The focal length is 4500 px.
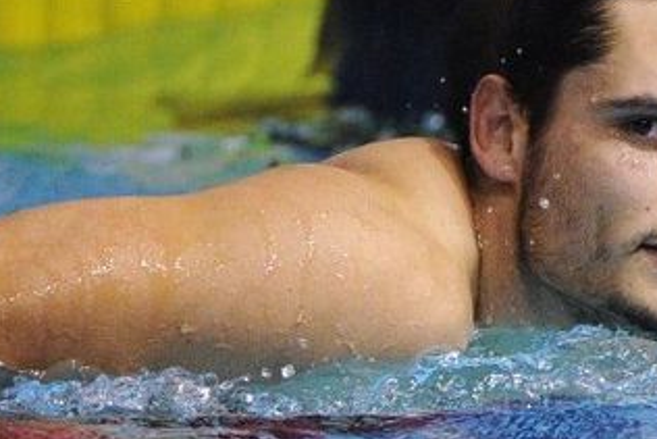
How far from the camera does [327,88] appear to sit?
933 centimetres

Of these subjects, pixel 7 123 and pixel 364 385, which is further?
pixel 7 123

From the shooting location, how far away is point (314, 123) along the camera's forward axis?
9120 mm

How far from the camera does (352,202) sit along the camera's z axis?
497 centimetres

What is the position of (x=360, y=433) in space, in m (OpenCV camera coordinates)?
(0.03, 0.21, 4.51)

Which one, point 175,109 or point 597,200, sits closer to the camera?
point 597,200

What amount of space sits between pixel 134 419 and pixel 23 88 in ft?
15.8

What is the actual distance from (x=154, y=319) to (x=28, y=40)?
4.87 meters

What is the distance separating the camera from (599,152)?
5.20 metres

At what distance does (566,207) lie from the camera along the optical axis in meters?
5.27

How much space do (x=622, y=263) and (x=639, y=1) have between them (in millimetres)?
363

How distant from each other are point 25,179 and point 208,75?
882mm

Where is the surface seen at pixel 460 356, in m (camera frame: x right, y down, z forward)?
(0.15, 0.15, 5.02)

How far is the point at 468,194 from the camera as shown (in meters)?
5.51

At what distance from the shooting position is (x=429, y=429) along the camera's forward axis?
4.54 meters

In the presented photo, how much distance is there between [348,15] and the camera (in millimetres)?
9578

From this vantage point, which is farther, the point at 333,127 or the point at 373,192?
the point at 333,127

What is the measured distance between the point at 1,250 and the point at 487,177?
98 centimetres

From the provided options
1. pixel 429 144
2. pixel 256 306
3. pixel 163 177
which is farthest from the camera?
pixel 163 177

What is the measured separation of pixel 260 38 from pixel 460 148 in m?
3.82

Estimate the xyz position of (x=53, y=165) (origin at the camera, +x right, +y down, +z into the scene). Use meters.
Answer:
(-0.53, -0.10, 8.73)

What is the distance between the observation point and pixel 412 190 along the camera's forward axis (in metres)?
5.29

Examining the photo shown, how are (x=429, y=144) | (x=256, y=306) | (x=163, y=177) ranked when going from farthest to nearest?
(x=163, y=177) → (x=429, y=144) → (x=256, y=306)
